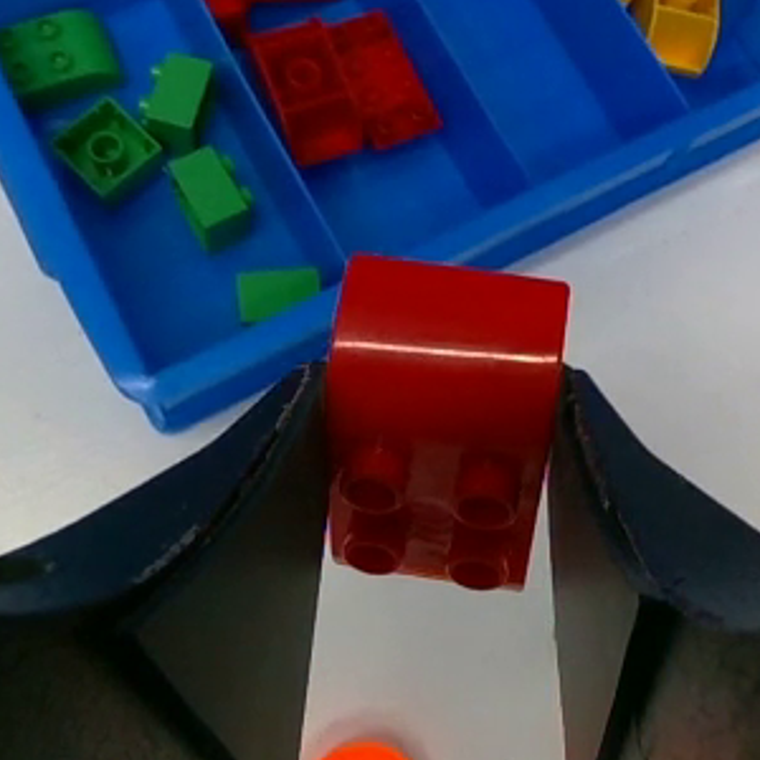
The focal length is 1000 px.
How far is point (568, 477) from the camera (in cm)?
11.4
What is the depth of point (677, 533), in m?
0.086
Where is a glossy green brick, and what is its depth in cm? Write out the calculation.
Position in the image: (176, 107)
Edges: (162, 142), (195, 56)
Apparent size = √((195 - 162)² + (142 - 56)²) = 92 px
Real size ≈ 3.8 cm
Depth = focal length × real size / apparent size = 1000 × 3.8 / 92 = 41.3 cm
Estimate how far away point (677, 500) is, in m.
0.094
